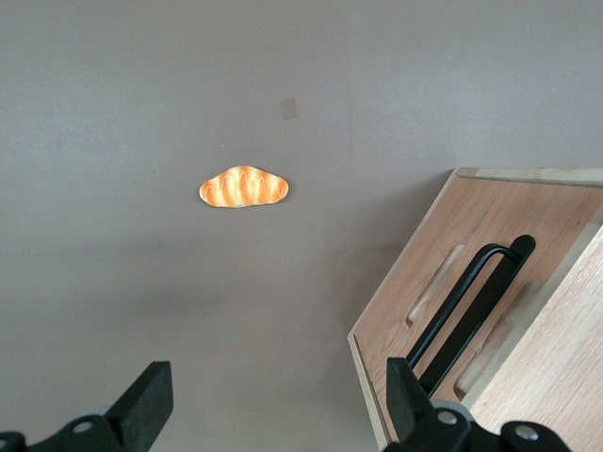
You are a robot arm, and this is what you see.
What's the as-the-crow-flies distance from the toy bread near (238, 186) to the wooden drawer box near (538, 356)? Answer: 41.8 centimetres
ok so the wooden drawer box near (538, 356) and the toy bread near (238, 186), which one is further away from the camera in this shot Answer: The toy bread
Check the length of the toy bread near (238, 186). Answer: 13.1 centimetres
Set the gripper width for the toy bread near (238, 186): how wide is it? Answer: 6.1 centimetres
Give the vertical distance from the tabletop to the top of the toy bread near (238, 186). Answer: 3.3 centimetres
